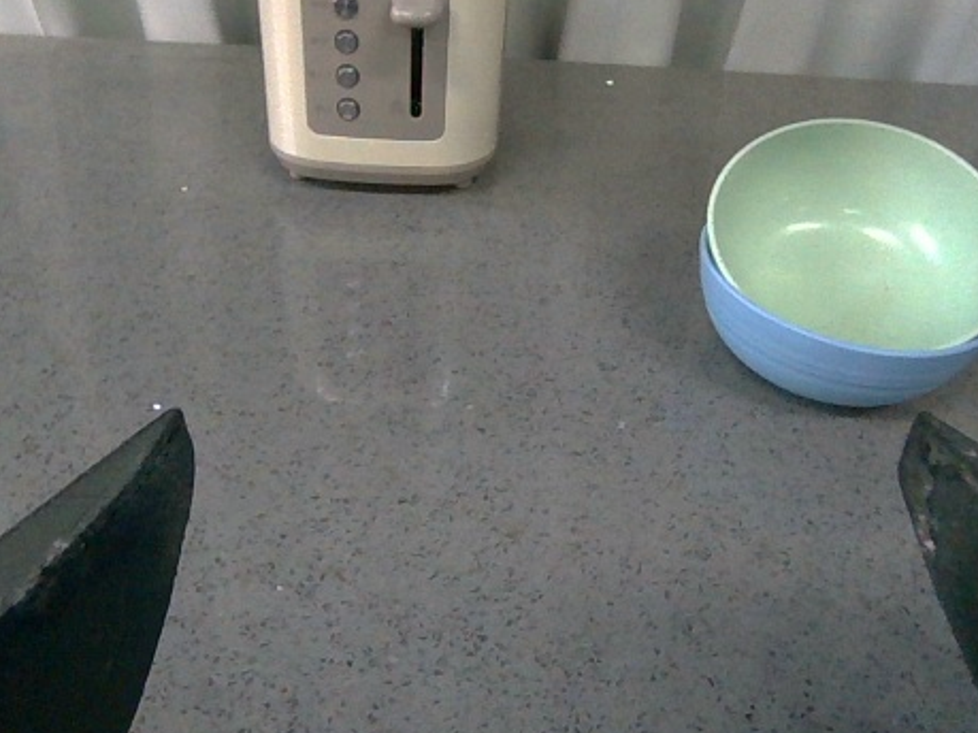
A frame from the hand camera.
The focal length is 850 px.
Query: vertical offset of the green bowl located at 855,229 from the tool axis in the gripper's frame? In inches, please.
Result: down by 5.3
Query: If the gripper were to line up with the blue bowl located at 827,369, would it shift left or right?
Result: right
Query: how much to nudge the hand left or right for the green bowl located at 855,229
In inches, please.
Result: right by 7.8
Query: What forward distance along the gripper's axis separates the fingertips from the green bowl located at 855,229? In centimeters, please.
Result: 31.5
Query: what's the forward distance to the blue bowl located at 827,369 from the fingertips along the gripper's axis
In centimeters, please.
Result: 20.5
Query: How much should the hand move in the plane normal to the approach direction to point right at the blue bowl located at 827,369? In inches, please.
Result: right by 5.7 / down by 5.7
